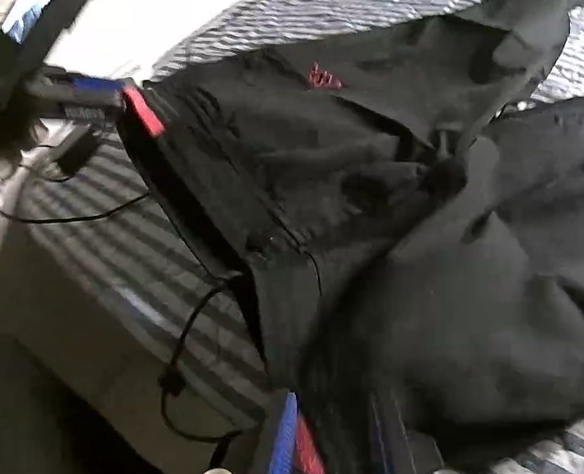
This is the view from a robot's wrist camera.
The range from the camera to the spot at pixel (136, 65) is 63.6 cm.
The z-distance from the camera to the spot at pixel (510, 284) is 25.9 cm.
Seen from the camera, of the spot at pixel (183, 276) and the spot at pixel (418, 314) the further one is the spot at pixel (183, 276).
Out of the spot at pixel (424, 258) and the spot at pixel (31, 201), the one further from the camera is the spot at pixel (31, 201).
